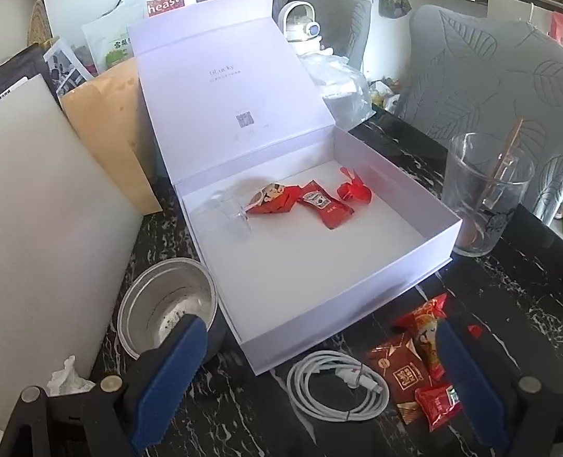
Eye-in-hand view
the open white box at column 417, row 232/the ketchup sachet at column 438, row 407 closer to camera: ketchup sachet
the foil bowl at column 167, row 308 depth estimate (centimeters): 30
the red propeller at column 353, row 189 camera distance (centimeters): 35
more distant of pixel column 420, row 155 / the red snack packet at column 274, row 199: pixel column 420, row 155
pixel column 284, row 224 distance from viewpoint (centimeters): 37
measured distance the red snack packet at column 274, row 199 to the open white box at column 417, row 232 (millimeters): 162
